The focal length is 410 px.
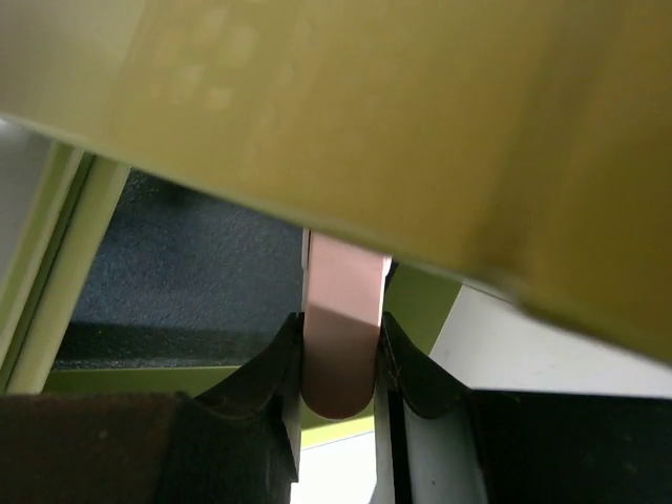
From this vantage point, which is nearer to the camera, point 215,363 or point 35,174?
point 35,174

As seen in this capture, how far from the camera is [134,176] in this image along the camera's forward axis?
0.170m

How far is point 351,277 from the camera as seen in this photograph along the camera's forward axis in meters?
0.113

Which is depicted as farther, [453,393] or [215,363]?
[215,363]

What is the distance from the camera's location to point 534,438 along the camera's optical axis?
0.103 feet

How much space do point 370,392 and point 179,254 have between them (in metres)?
0.122

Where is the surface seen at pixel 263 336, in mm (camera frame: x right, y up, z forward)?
(-48, -50, 255)

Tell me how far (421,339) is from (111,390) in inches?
7.97

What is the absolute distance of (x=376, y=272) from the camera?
113mm

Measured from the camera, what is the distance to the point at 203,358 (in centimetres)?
22.5

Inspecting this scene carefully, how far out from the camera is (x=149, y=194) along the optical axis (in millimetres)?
177

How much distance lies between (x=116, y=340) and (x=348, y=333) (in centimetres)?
12.6

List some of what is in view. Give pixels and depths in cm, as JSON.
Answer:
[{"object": "pinkish flat strip", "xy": [339, 315], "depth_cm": 11.5}]

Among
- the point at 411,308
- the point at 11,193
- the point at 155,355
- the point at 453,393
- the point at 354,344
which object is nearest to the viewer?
the point at 453,393

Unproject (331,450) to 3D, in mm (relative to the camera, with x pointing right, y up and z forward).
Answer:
(-9, -172, 360)

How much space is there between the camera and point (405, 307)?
31.7 cm

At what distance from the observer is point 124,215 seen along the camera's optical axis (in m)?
0.172

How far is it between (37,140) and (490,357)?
0.440 meters
